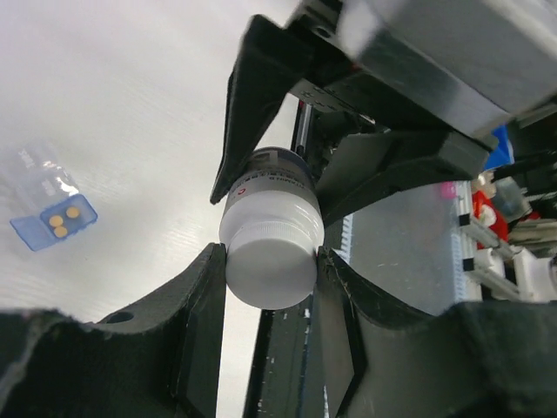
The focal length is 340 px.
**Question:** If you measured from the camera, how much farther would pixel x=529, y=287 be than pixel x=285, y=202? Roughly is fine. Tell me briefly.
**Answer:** by 76 cm

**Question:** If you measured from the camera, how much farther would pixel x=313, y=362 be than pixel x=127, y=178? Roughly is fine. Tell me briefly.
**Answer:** by 9 cm

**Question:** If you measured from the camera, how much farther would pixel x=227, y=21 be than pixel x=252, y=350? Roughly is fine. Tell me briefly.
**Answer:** by 12 cm

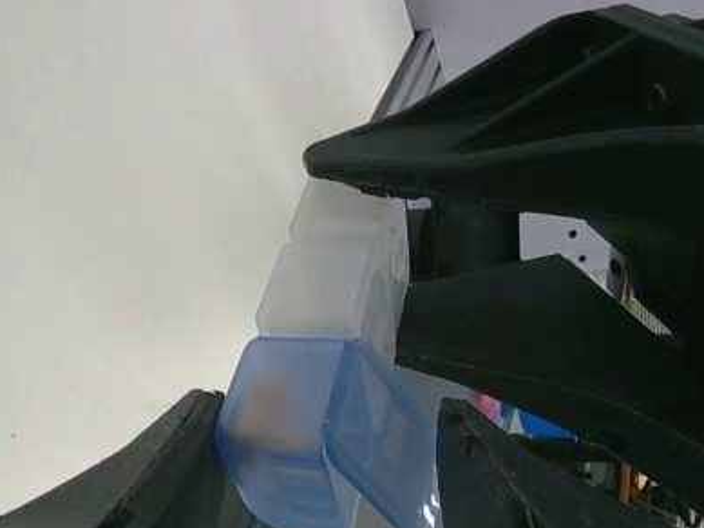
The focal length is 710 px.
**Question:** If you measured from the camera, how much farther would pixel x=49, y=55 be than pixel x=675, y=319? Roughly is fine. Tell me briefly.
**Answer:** by 15 cm

